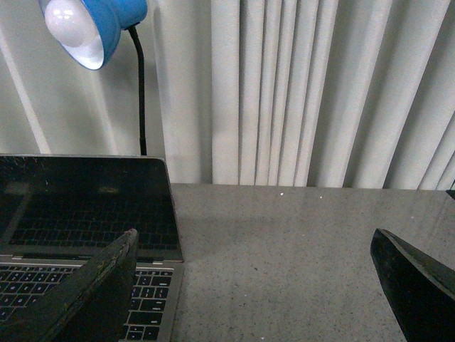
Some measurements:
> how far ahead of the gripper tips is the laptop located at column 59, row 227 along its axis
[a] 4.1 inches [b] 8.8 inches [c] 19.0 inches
b
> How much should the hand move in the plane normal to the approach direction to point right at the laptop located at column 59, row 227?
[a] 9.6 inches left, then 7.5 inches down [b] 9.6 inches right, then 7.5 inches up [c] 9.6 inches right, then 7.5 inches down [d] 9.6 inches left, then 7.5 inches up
a
